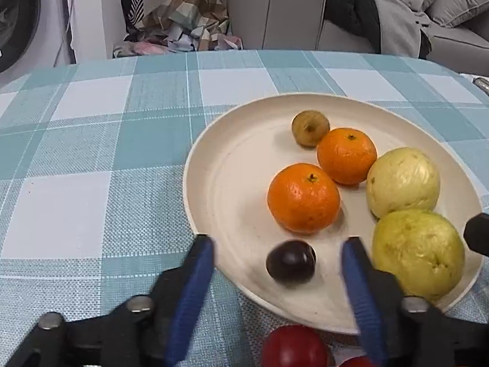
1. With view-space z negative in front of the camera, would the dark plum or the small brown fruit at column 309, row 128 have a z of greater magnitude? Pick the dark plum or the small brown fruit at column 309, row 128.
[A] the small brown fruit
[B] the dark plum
A
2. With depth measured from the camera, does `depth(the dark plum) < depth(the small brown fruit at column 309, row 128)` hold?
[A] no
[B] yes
B
